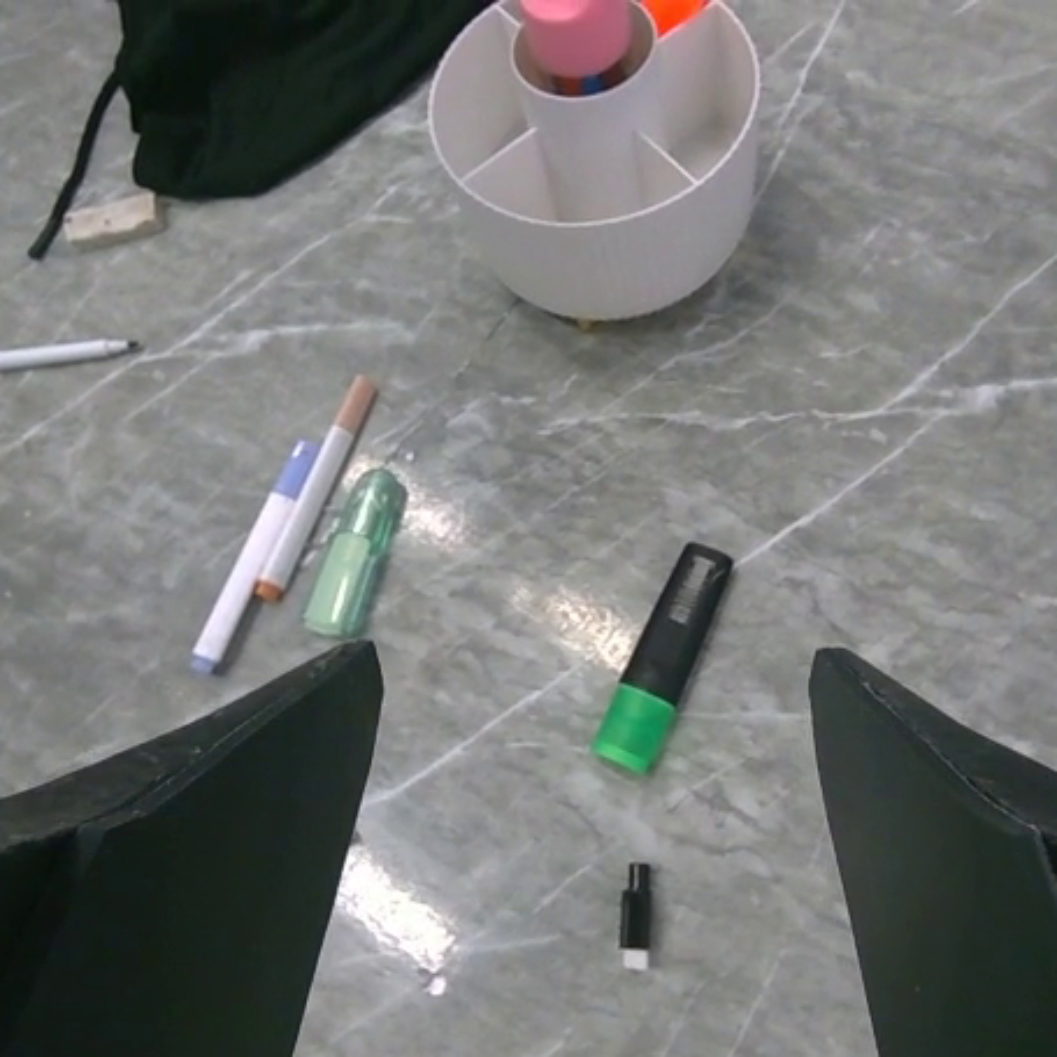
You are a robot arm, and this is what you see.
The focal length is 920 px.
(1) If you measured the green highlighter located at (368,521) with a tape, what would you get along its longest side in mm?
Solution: Roughly 86 mm.
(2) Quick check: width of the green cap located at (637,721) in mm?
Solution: I'd estimate 26 mm.
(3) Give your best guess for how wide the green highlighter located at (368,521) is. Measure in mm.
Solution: Maybe 27 mm.
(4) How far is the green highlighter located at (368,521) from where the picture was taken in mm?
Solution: Somewhere near 440 mm.
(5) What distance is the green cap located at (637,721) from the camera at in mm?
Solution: Roughly 389 mm.
